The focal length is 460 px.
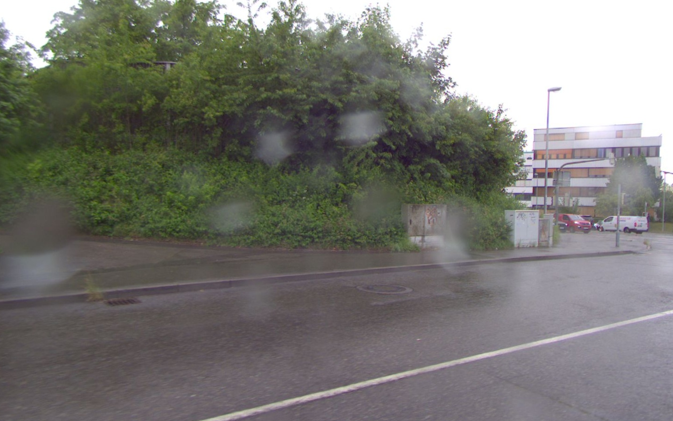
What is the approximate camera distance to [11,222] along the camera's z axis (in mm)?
13935

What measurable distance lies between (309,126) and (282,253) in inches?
197

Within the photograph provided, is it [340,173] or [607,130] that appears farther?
[607,130]

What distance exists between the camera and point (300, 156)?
57.7 ft

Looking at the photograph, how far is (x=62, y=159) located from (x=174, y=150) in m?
3.77

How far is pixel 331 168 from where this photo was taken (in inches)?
646

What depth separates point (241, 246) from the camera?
1402 centimetres

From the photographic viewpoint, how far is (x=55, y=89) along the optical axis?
18.3 m

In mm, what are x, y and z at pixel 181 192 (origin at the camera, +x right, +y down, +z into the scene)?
(-4927, -544, 14487)

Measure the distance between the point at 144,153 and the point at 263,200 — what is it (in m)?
4.48

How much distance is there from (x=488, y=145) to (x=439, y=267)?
1220 centimetres

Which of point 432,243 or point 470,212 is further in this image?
point 470,212

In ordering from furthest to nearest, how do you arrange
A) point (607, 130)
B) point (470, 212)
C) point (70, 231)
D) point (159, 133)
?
point (607, 130)
point (470, 212)
point (159, 133)
point (70, 231)

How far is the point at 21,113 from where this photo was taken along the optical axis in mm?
9408

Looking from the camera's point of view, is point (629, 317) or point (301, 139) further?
point (301, 139)

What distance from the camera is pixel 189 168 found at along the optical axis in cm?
1584

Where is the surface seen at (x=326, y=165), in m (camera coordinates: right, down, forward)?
(-0.37, -1.55, 16.41)

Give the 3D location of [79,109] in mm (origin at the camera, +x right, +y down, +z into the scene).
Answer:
(-9053, -3393, 16028)

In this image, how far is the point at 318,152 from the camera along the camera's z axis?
1786 centimetres

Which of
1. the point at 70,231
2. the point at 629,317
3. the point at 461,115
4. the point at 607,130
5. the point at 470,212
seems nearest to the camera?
the point at 629,317

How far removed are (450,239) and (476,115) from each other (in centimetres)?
794

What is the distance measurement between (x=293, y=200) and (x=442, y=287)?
7563 mm

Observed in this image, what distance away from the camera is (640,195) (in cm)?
6668
